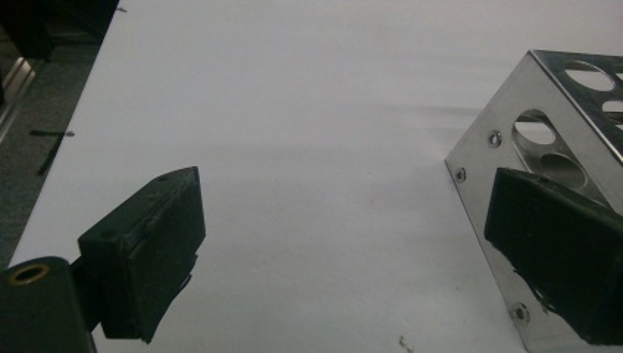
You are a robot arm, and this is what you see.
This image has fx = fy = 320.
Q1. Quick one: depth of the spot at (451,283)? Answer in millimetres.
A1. Close to 145mm.

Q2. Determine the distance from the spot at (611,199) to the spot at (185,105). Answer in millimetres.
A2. Best guess: 195mm.

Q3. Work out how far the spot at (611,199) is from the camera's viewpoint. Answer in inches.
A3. Depth: 3.9in.

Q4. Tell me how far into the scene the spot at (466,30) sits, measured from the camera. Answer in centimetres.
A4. 28.7cm or so.

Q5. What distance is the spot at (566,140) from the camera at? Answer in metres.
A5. Estimated at 0.113m.

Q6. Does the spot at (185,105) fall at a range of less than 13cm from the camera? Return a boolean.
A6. False

